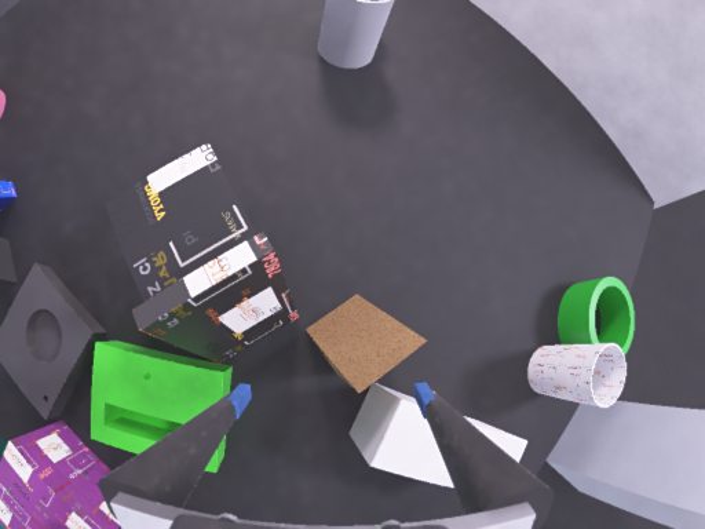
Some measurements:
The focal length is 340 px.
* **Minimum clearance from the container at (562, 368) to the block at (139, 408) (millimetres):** 288 millimeters
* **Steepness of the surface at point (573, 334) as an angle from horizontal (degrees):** 90°
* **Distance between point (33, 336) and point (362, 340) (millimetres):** 303 millimeters
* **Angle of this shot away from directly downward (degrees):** 15°
